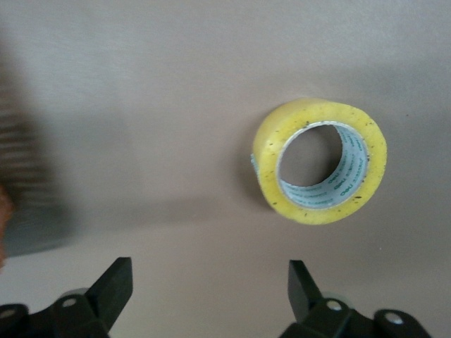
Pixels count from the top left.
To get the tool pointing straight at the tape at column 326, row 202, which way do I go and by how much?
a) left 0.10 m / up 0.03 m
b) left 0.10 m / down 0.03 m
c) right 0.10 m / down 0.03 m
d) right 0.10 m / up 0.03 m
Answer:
d
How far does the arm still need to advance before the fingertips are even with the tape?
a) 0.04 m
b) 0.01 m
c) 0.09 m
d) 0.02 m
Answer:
c
